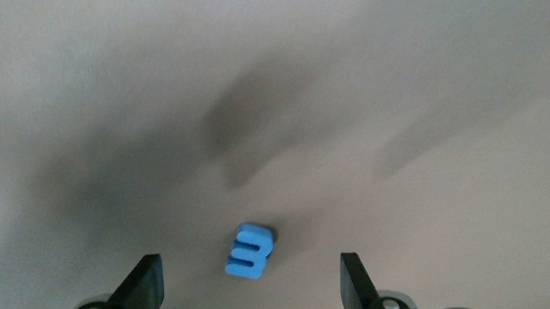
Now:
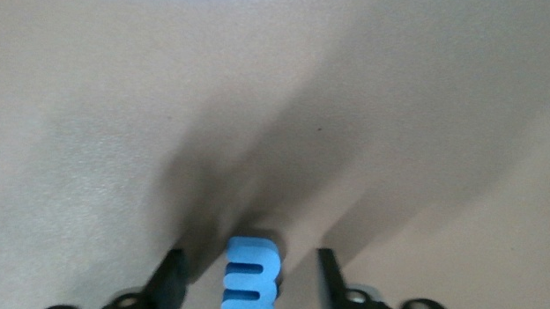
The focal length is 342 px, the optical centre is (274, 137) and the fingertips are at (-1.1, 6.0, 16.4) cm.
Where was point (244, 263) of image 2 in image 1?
[246, 243]
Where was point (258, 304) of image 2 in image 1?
[252, 269]
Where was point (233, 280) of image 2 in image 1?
[236, 252]
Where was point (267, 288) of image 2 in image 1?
[260, 260]
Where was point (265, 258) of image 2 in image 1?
[262, 241]
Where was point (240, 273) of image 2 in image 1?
[242, 248]
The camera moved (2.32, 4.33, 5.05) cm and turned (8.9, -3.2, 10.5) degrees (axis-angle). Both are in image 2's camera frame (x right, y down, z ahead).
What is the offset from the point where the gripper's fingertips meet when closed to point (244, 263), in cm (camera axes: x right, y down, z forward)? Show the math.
Same point in image 1: (246, 243)
Lens distortion: small
Without the rotation = (246, 243) rotated by (-8.9, 3.2, -10.5) degrees = (290, 306)
Disparity in x = 290 − 244 = 46 px
Pixels from centre = 290 − 274 = 16 px
Depth = (focal length × move right − pixels from centre × move ahead) / disparity = (342 × 2.32 − 16 × 5.05) / 46 = (793.44 − 80.8) / 46 = 712.64 / 46 = 15.5 cm
Right of the camera = (x − centre x) × depth / focal length = (244 − 274) × 15.5 / 342 = -1.4 cm
Down from the camera = (y − centre y) × depth / focal length = (263 − 137) × 15.5 / 342 = 5.7 cm
From the fingertips = (right, down, depth) − fingertips = (-1.4, 5.7, 15.5) − (-1.1, 6.0, 16.4) = (-0.3, -0.3, -0.9) cm
Would closing now pinch that exact spot? yes
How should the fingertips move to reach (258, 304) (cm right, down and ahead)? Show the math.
Same point in image 1: (252, 269)
Lens distortion: small
Without the rotation = (252, 269) rotated by (-8.9, 3.2, -10.5) degrees = (302, 334)
Disparity in x = 302 − 258 = 44 px
Pixels from centre = 302 − 274 = 28 px
Depth = (focal length × move right − pixels from centre × move ahead) / disparity = (342 × 2.32 − 28 × 5.05) / 44 = (793.44 − 141.4) / 44 = 652.04 / 44 = 14.8 cm
Right of the camera = (x − centre x) × depth / focal length = (258 − 274) × 14.8 / 342 = -0.7 cm
Down from the camera = (y − centre y) × depth / focal length = (304 − 137) × 14.8 / 342 = 7.2 cm
From the fingertips = (right, down, depth) − fingertips = (-0.7, 7.2, 14.8) − (-1.1, 6.0, 16.4) = (0.4, 1.2, -1.6) cm
Would closing now pinch that exact spot? maybe
